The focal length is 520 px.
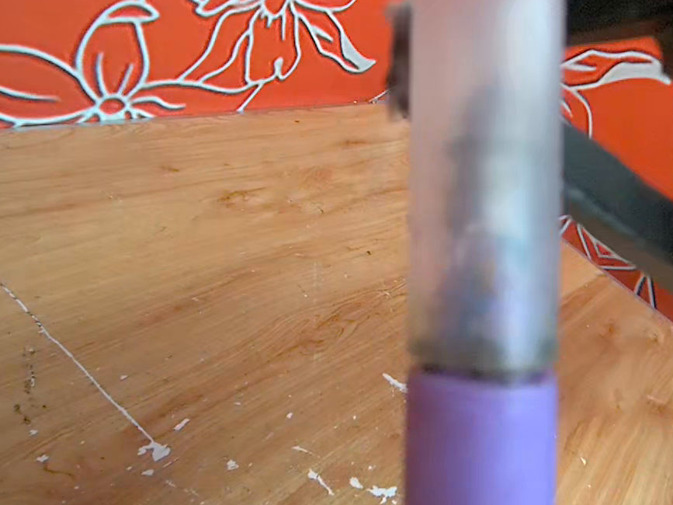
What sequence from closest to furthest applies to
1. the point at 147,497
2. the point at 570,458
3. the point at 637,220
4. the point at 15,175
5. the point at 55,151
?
the point at 637,220, the point at 147,497, the point at 570,458, the point at 15,175, the point at 55,151

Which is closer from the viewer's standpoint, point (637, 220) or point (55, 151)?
point (637, 220)

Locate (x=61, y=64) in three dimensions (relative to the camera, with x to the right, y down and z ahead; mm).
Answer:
(-264, -178, 604)

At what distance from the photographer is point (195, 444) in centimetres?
36.8

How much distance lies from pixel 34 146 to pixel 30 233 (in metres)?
0.125

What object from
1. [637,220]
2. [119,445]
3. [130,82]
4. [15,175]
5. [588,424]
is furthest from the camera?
[130,82]

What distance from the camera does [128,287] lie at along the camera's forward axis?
0.458 metres

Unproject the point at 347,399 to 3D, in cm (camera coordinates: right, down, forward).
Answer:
(1.3, 10.6, 41.4)

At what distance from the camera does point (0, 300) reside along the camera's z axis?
1.399ft

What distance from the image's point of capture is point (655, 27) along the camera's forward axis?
84mm

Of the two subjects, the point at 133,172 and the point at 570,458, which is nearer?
the point at 570,458

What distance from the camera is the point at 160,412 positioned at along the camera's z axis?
38.1 centimetres

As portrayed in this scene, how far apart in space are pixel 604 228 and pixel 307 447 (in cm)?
33.1

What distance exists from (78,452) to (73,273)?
150 millimetres

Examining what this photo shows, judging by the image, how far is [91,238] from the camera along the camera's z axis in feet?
1.609

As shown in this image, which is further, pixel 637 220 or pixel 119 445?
pixel 119 445

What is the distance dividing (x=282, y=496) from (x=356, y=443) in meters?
0.062

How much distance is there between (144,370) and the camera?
15.89 inches

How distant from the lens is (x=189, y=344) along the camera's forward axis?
0.427 meters

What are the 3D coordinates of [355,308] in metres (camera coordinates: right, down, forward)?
(0.023, 0.047, 0.492)

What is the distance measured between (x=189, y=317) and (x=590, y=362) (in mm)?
378

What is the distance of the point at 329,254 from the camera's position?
21.40 inches

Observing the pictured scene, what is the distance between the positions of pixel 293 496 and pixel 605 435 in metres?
0.277
